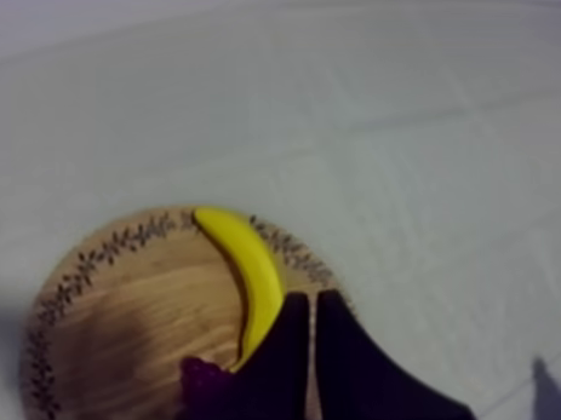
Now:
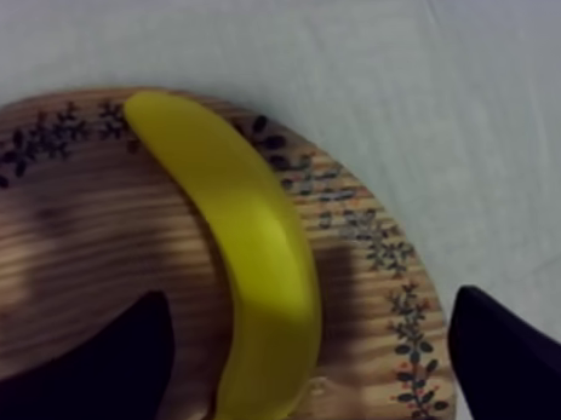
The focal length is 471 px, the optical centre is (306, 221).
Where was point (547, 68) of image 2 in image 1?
[409, 173]
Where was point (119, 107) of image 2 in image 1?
[189, 213]
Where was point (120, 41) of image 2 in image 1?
[183, 183]
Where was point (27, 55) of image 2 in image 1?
[135, 188]
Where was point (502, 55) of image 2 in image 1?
[379, 171]
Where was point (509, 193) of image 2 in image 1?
[388, 244]
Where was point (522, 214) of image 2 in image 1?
[398, 254]
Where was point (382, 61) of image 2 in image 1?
[311, 185]
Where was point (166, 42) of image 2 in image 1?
[206, 183]
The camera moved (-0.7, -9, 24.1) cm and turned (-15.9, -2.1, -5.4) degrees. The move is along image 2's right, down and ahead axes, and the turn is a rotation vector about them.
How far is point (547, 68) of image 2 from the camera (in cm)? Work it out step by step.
In image 1: (409, 173)
Lens distortion: too large to triangulate
Depth by eye ≈ 27.8 cm
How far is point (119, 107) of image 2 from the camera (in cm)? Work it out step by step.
In image 1: (189, 213)
Lens distortion: too large to triangulate
Depth by eye ≈ 20.5 cm
